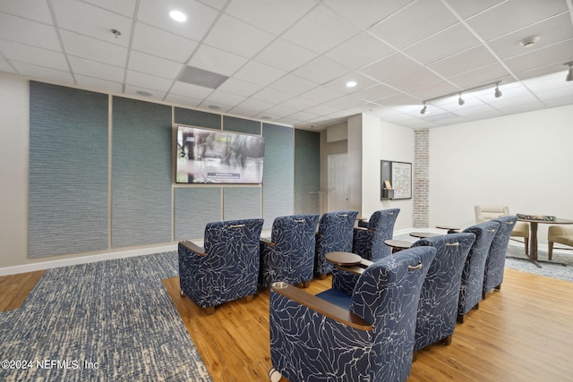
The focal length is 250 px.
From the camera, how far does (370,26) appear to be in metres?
2.53

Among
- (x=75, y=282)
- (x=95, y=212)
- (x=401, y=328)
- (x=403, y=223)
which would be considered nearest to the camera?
(x=401, y=328)

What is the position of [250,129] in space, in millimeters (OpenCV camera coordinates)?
(-876, -1493, 5988)

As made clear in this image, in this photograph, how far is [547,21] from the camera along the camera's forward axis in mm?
2410

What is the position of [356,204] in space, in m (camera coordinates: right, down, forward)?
(1.68, 0.32, 5.91)

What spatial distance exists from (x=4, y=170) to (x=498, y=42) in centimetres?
665

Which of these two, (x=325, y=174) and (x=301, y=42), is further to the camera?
(x=325, y=174)

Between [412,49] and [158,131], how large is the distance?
14.5 ft

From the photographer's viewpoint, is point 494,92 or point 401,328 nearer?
point 401,328

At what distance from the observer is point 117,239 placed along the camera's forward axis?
172 inches

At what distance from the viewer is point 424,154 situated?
7051 millimetres

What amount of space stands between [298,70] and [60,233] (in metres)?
4.45

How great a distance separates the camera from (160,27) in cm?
254

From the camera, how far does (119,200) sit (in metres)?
4.38

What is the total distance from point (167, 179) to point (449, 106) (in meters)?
5.89

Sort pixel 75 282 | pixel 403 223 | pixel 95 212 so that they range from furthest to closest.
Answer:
pixel 403 223 → pixel 95 212 → pixel 75 282

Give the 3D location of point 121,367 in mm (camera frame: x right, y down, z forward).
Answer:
(-1160, 1239, 1740)

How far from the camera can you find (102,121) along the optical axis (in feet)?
13.9

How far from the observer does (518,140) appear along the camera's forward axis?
5465 mm

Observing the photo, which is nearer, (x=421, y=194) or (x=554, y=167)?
(x=554, y=167)

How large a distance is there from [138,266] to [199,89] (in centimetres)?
306

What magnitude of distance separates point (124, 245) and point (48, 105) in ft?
8.22

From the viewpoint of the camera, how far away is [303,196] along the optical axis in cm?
719
